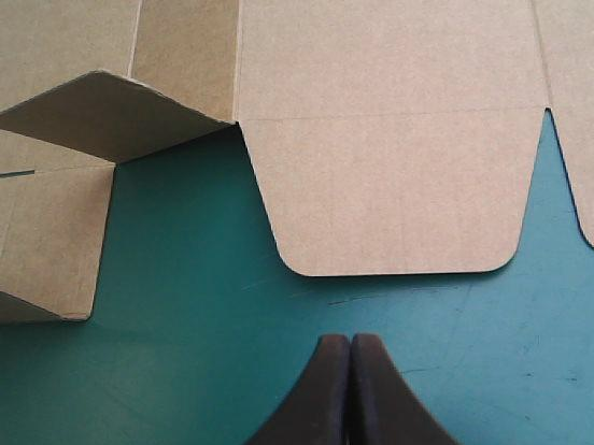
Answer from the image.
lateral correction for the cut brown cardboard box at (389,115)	right
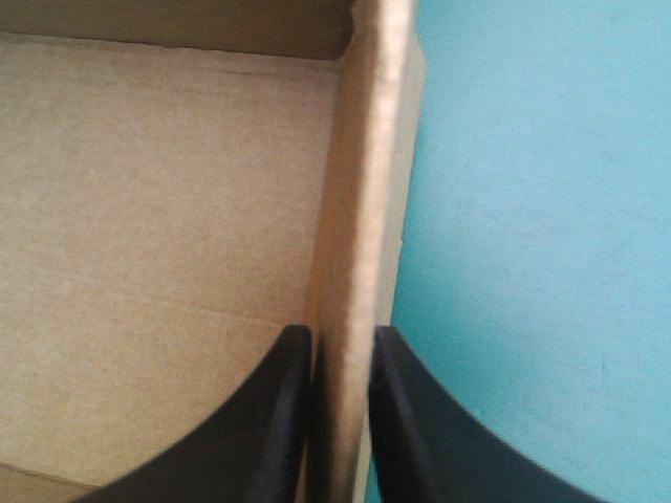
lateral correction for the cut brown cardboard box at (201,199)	left
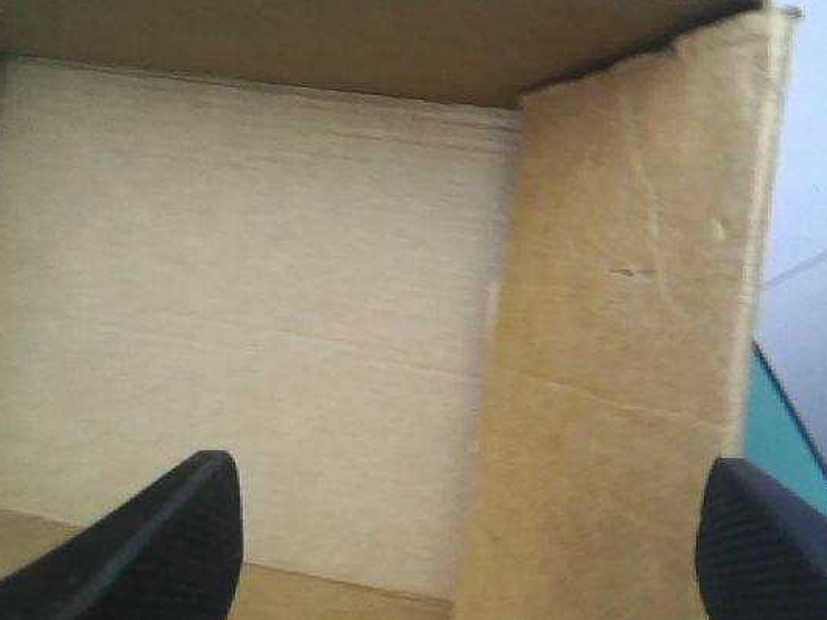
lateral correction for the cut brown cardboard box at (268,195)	left
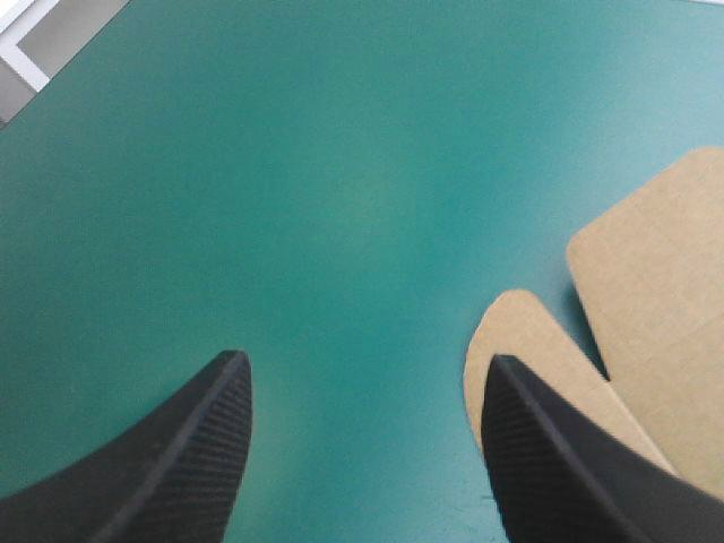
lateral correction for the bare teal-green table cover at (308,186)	left
